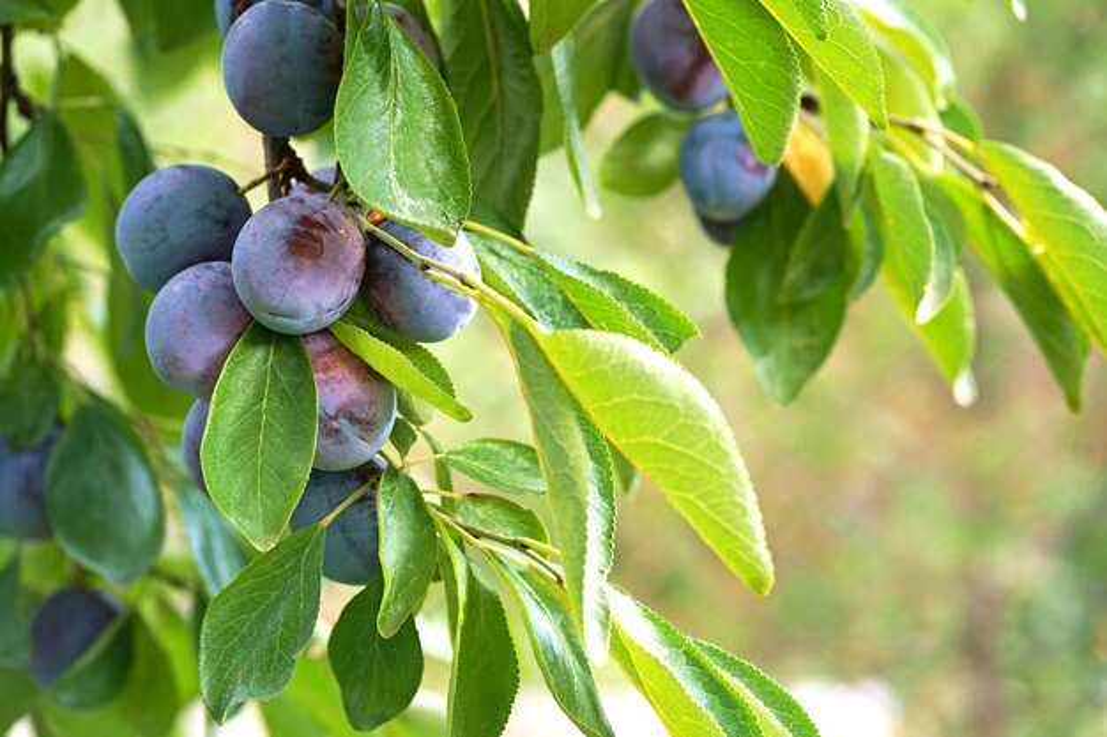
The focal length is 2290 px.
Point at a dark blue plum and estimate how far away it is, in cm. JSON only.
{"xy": [299, 264], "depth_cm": 59.4}
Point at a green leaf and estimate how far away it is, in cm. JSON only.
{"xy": [572, 488], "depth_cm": 55.7}
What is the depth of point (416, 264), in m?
0.618
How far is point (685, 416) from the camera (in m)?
0.560
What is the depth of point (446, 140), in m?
0.615
